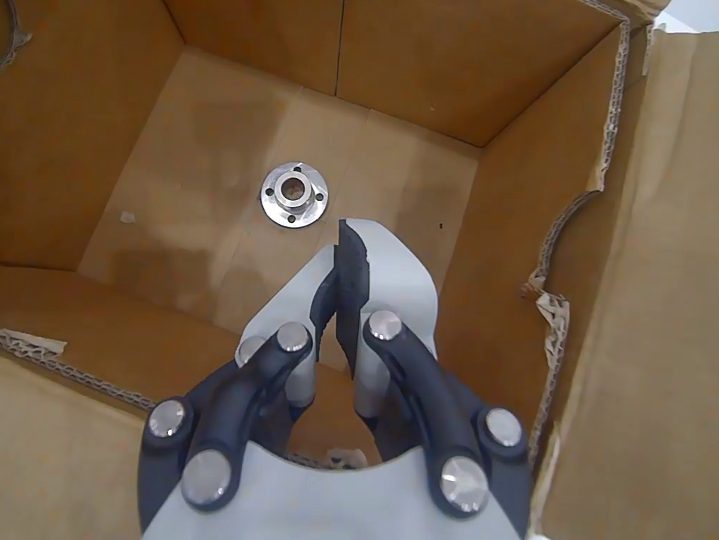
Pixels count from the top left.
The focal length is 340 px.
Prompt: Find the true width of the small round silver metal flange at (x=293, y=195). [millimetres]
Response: 56

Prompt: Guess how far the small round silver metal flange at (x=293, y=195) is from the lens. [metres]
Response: 0.290

